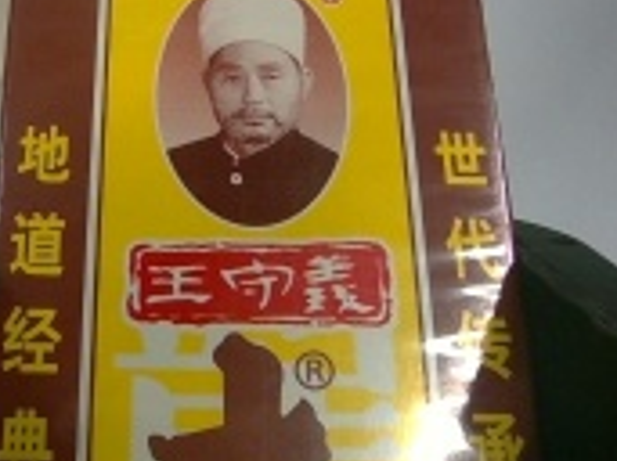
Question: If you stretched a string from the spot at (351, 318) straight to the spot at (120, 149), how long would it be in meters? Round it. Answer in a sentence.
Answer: The distance separating the spot at (351, 318) and the spot at (120, 149) is roughly 0.03 meters.

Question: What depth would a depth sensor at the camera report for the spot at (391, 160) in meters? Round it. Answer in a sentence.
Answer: From the viewpoint of this photo, the spot at (391, 160) is 0.08 meters away.

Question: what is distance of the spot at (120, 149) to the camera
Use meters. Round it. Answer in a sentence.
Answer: The range from the camera to the spot at (120, 149) is 0.08 meters.

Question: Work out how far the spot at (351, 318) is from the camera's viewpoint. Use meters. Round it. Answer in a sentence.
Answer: In this image, the depth of the spot at (351, 318) is roughly 0.07 meters.

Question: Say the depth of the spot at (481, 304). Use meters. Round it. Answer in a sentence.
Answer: Measured from the camera, the spot at (481, 304) is 0.08 meters away.

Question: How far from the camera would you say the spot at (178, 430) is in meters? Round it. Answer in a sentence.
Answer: The camera is separated from the spot at (178, 430) by 0.07 meters.

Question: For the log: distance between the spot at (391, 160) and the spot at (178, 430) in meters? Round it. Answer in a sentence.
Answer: Between the spot at (391, 160) and the spot at (178, 430), the distance is 0.03 meters.

